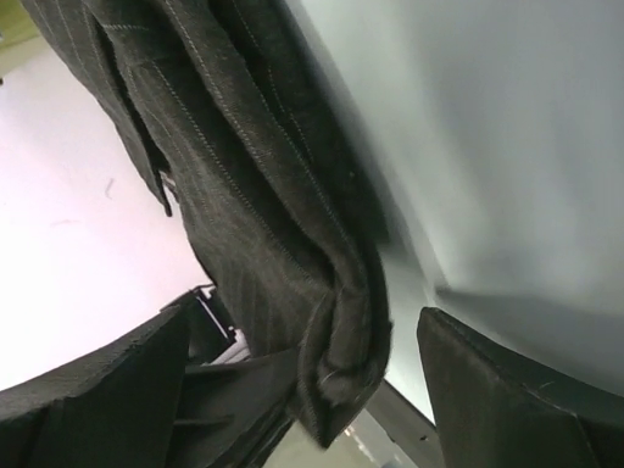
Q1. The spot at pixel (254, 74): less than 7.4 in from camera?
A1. Yes.

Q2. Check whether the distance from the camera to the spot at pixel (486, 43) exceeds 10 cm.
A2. No.

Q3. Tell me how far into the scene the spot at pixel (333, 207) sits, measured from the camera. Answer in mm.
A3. The spot at pixel (333, 207) sits about 132 mm away.

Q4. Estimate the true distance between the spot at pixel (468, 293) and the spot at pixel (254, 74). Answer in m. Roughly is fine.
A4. It's about 0.08 m.

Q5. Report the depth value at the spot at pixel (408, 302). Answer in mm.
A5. About 186 mm.

